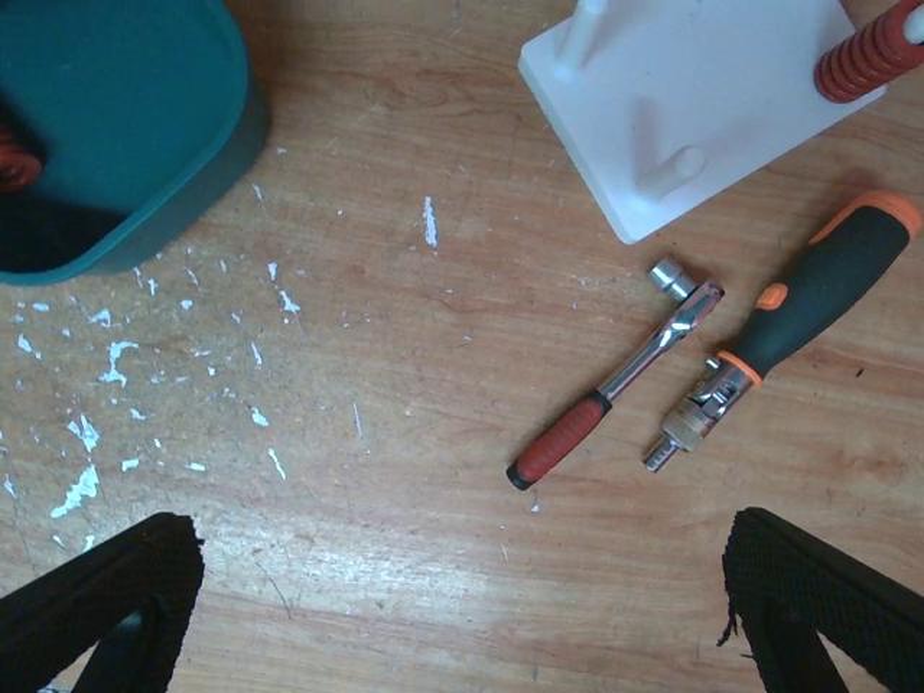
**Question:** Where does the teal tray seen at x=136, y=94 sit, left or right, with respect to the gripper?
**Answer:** left

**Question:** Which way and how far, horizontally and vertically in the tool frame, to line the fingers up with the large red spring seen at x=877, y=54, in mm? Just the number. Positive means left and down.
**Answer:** (-187, -76)

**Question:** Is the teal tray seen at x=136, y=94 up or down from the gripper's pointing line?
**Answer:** up

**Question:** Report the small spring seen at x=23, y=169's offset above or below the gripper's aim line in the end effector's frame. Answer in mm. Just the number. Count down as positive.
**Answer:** -23

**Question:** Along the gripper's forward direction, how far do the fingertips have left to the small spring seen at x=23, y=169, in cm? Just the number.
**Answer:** 23

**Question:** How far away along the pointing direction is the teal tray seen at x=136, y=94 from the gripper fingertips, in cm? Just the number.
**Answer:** 26

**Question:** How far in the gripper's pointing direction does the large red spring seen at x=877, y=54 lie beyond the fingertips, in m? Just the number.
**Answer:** 0.22

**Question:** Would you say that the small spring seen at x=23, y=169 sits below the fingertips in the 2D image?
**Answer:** No.

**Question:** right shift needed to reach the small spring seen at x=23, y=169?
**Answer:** No.

